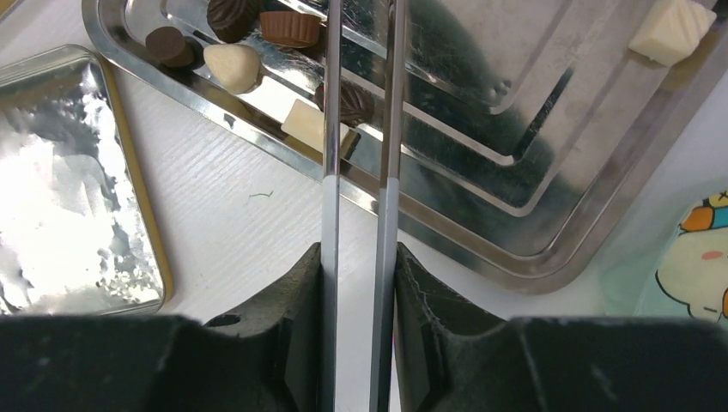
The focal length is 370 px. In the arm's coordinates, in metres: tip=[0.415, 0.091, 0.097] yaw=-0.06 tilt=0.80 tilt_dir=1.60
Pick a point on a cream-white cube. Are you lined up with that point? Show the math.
Cream-white cube: at (678, 21)
Where the gripper would land if lowered straight down: (373, 220)
Offset right in the picture ~ 0.159 m
Offset up in the picture ~ 0.107 m
Picture right, in the arm's axes = (cos(yaw), sin(yaw)) = (cos(-0.06), sin(-0.06)) = (0.998, -0.060)
Picture up, in the arm's axes = (-sin(yaw), cos(yaw)) = (0.060, 0.998)
Move = offset right * picture right + offset up * picture up = 0.159 * (0.998, -0.060) + 0.107 * (0.060, 0.998) = (0.165, 0.097) m
Goal = tip + move = (0.415, 0.091) + (0.165, 0.097) = (0.580, 0.188) m
Distance to move = sqrt(0.165**2 + 0.097**2) = 0.191 m
Lined up (within 0.02 m)? 0.191 >= 0.02, so no
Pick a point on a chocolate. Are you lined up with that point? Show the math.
Chocolate: at (357, 102)
Where the gripper would land if lowered straight down: (373, 220)
Offset right in the picture ~ -0.007 m
Offset up in the picture ~ 0.070 m
Picture right, in the arm's axes = (cos(yaw), sin(yaw)) = (cos(-0.06), sin(-0.06)) = (0.998, -0.060)
Picture up, in the arm's axes = (-sin(yaw), cos(yaw)) = (0.060, 0.998)
Move = offset right * picture right + offset up * picture up = -0.007 * (0.998, -0.060) + 0.070 * (0.060, 0.998) = (-0.003, 0.070) m
Goal = tip + move = (0.415, 0.091) + (-0.003, 0.070) = (0.412, 0.161) m
Distance to move = sqrt((-0.003)**2 + 0.070**2) = 0.070 m
Lined up (within 0.02 m)? 0.070 >= 0.02, so no
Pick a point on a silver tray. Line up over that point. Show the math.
Silver tray: at (544, 120)
Where the gripper would land if lowered straight down: (373, 220)
Offset right in the picture ~ 0.101 m
Offset up in the picture ~ 0.060 m
Picture right, in the arm's axes = (cos(yaw), sin(yaw)) = (cos(-0.06), sin(-0.06)) = (0.998, -0.060)
Picture up, in the arm's axes = (-sin(yaw), cos(yaw)) = (0.060, 0.998)
Move = offset right * picture right + offset up * picture up = 0.101 * (0.998, -0.060) + 0.060 * (0.060, 0.998) = (0.104, 0.054) m
Goal = tip + move = (0.415, 0.091) + (0.104, 0.054) = (0.519, 0.145) m
Distance to move = sqrt(0.104**2 + 0.054**2) = 0.117 m
Already lined up (within 0.02 m)? 0.117 >= 0.02, so no
